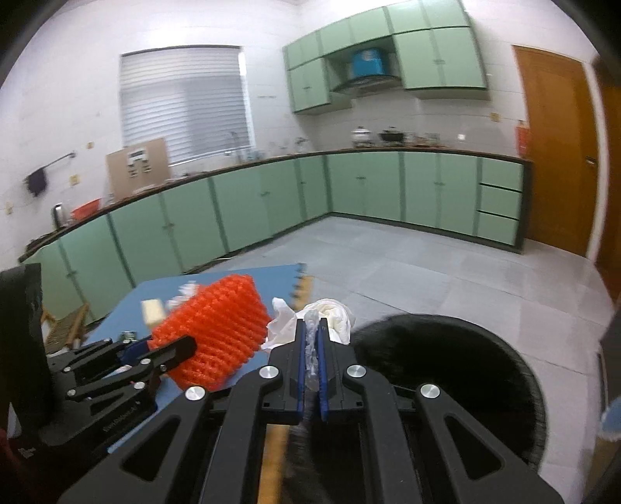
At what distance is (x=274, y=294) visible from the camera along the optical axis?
501 millimetres

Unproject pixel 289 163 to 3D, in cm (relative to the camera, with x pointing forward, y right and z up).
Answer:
(224.1, -21.7, 101.4)

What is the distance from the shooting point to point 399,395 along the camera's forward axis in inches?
2.84

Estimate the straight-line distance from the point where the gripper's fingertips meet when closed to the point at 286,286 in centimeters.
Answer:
39.4

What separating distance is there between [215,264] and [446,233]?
2090mm

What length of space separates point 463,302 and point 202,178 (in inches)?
79.60

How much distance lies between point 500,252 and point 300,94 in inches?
111.69

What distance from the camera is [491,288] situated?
1.159 m

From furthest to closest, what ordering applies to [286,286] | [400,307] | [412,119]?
[412,119] → [400,307] → [286,286]

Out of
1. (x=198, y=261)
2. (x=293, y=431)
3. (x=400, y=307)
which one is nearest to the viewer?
(x=293, y=431)

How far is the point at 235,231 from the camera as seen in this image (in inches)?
79.70

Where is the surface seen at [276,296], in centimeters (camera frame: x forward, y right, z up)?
(49.3, -7.1, -6.7)

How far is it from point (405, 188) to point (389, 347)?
205.5cm

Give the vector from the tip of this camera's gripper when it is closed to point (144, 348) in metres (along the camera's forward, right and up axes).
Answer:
(0.018, -0.134, -0.030)

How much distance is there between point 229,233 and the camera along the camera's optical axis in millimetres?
1984

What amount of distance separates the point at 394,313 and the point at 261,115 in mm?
2608

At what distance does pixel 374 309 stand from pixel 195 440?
4.053 ft

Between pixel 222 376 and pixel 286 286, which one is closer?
pixel 222 376

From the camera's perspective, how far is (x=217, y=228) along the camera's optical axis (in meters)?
1.893

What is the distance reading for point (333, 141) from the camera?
2.967 metres

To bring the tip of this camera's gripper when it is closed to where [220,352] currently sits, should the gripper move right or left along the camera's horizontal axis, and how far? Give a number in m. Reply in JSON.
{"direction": "left", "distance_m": 0.077}

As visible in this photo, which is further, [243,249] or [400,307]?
[243,249]

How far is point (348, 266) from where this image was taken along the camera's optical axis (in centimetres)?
166.1

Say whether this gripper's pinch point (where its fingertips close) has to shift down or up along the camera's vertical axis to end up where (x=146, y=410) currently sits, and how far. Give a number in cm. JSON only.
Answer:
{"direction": "down", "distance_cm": 4.0}

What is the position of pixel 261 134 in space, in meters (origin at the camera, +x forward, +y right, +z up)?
(2.490, -0.588, 1.544)

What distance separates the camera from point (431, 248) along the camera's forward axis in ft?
5.707

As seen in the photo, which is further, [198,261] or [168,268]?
[198,261]
